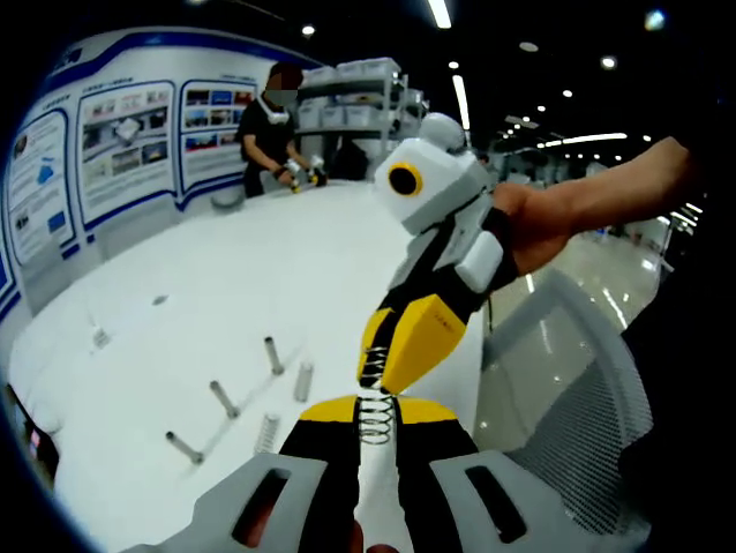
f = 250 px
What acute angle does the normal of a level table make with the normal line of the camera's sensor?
Around 60 degrees.
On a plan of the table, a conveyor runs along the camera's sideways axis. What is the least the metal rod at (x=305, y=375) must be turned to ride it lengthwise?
Around 90 degrees.
